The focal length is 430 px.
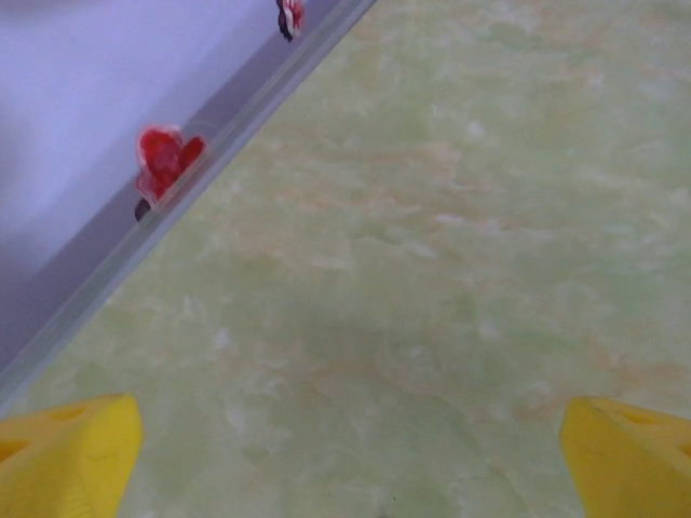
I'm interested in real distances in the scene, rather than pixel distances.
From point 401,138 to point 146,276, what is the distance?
17.6cm

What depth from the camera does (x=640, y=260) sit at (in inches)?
8.23

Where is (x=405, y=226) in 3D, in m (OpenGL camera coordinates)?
(0.033, 0.018, -0.238)

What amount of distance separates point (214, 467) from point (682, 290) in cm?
23.2

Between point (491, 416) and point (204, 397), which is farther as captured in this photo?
point (204, 397)

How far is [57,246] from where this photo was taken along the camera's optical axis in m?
0.274

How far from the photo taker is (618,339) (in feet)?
0.629

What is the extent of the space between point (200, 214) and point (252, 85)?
6.51 inches

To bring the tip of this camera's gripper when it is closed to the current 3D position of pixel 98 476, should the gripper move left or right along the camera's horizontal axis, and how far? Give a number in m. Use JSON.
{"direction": "left", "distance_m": 0.048}

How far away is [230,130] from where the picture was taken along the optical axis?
1.109 feet

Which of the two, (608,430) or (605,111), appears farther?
(605,111)

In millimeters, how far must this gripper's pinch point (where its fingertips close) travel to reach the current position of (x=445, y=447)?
106

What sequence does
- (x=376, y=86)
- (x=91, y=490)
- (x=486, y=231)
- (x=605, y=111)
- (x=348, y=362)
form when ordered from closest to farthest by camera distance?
(x=91, y=490) → (x=348, y=362) → (x=486, y=231) → (x=605, y=111) → (x=376, y=86)

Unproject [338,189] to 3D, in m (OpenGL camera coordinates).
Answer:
(-0.004, 0.042, -0.257)

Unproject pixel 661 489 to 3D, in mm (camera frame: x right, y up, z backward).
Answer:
(50, -36, -66)

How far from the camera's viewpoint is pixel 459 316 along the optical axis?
0.680 ft

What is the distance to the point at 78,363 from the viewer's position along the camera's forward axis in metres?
0.221

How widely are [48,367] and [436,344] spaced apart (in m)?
0.203

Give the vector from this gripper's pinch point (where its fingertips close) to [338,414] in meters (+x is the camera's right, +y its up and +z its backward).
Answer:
(-0.004, -0.041, -0.097)

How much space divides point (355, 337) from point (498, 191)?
0.117 meters

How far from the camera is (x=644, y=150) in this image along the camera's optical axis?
0.241 metres

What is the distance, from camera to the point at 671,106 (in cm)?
25.5

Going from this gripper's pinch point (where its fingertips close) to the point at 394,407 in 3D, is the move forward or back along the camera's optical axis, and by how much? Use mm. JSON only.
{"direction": "forward", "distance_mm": 95}

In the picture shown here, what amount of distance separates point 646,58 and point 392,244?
0.218 metres

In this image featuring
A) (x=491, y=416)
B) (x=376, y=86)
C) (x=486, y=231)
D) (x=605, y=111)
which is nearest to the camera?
(x=491, y=416)

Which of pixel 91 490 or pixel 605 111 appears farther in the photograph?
pixel 605 111

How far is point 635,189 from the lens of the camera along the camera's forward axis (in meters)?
0.230
